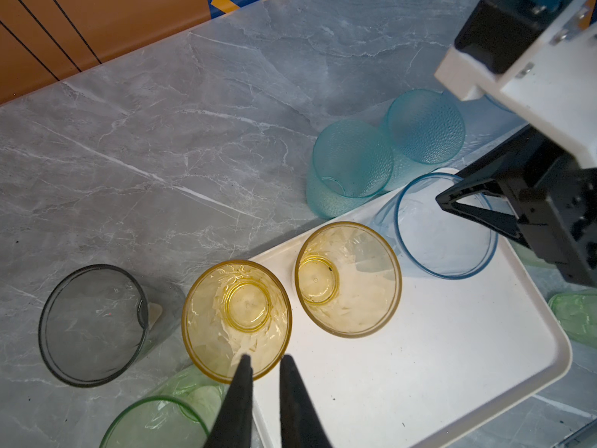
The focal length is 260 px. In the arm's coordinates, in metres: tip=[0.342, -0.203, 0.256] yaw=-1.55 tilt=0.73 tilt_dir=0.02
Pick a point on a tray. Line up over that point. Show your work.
Tray: pixel (472, 345)
Where the gripper would land: (264, 320)
Offset right in the image ≈ 0.260 m
Offset up in the image ≈ -0.030 m
Image right, in the arm's axes = (cos(yaw), sin(yaw)) = (cos(-1.55), sin(-1.55)) = (0.021, -1.000)
Image up, in the arm's axes = (-sin(yaw), cos(yaw)) = (1.000, 0.021)
Move = offset right × image right + offset up × image up = 0.260 × (0.021, -1.000) + (-0.030) × (1.000, 0.021) = (-0.025, -0.261) m
Goal = tip + move = (0.342, -0.203) + (-0.025, -0.261) = (0.317, -0.464) m
Length of the move = √((-0.025)² + (-0.261)²) = 0.262 m
Already lined up (within 0.02 m)? 0.262 ≥ 0.02, so no
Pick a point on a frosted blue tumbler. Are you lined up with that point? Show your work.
Frosted blue tumbler: pixel (422, 121)
Where the gripper would land: (264, 320)
Offset right in the image ≈ 0.163 m
Offset up in the image ≈ 0.188 m
Image right, in the arm's axes = (cos(yaw), sin(yaw)) = (cos(-1.55), sin(-1.55)) = (0.021, -1.000)
Image up, in the arm's axes = (-sin(yaw), cos(yaw)) = (1.000, 0.021)
Move = offset right × image right + offset up × image up = 0.163 × (0.021, -1.000) + 0.188 × (1.000, 0.021) = (0.191, -0.159) m
Goal = tip + move = (0.342, -0.203) + (0.191, -0.159) = (0.533, -0.362) m
Length of the move = √(0.191² + (-0.159)²) = 0.249 m
Lined up (within 0.02 m)? 0.249 ≥ 0.02, so no
